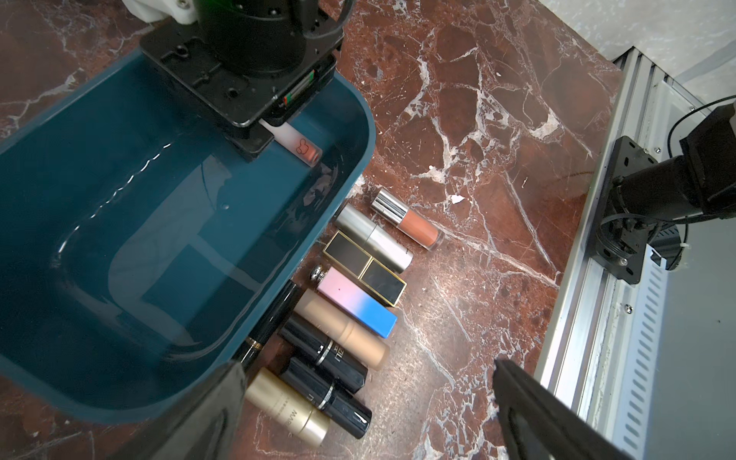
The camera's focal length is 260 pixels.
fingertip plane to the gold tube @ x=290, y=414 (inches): 1.8
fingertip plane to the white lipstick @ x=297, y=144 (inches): 7.3
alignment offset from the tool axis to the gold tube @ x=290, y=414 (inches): left: 2.1, down: 4.1
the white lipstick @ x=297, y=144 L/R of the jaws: left
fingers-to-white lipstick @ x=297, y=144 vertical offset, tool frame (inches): up: 1.8
